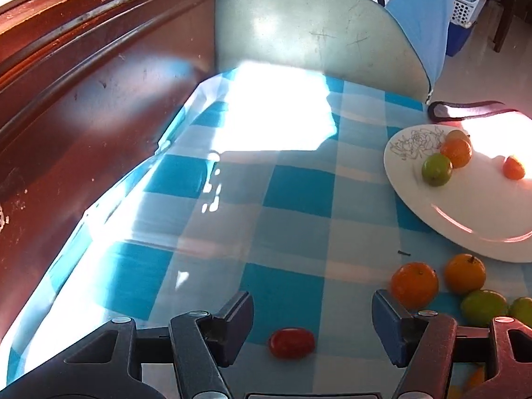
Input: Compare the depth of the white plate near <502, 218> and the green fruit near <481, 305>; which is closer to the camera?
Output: green fruit
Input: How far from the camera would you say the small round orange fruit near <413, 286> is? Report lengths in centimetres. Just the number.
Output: 21.7
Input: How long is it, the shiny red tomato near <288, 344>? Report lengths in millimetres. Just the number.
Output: 27
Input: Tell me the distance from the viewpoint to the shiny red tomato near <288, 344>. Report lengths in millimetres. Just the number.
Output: 190
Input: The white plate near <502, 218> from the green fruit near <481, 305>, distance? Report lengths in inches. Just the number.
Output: 4.8
